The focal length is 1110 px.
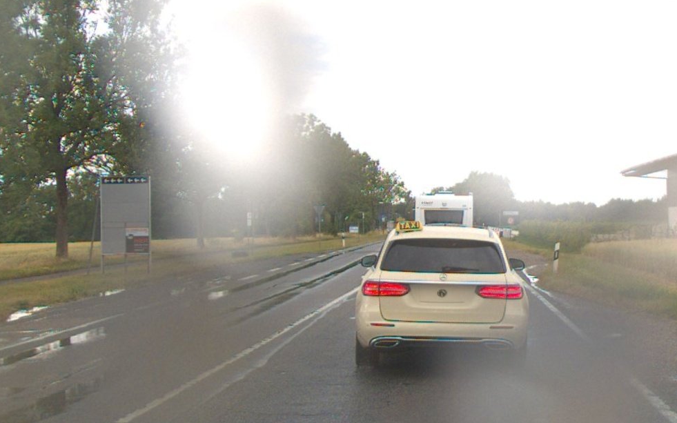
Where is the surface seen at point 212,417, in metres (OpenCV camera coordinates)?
(-0.98, 1.54, 8.92)

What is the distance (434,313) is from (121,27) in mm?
41141

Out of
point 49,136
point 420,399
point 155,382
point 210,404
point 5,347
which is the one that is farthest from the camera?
point 49,136

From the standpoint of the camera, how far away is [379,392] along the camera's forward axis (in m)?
10.4

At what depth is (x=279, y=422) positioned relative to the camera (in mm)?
8656

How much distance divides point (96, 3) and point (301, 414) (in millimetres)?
49428

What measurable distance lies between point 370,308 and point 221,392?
1.68 metres

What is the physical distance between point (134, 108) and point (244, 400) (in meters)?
44.3

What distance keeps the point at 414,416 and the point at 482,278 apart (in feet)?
8.05

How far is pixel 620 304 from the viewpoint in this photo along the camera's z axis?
2114 centimetres

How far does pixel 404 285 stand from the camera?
35.8ft

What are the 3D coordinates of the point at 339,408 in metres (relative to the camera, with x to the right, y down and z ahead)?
(0.02, 1.56, 9.33)

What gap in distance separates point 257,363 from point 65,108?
145ft

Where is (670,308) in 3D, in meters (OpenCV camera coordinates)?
(6.11, 1.72, 20.04)

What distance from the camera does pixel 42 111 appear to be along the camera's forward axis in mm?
41682

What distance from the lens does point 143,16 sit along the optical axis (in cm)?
4963

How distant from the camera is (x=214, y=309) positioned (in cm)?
2091

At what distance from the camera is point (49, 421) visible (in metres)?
9.06

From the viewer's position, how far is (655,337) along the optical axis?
15637mm

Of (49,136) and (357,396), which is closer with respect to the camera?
(357,396)

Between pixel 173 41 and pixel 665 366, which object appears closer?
pixel 665 366

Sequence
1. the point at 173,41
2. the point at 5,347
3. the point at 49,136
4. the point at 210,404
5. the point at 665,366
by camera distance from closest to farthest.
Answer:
the point at 210,404 < the point at 665,366 < the point at 5,347 < the point at 49,136 < the point at 173,41

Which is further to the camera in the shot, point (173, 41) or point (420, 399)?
point (173, 41)
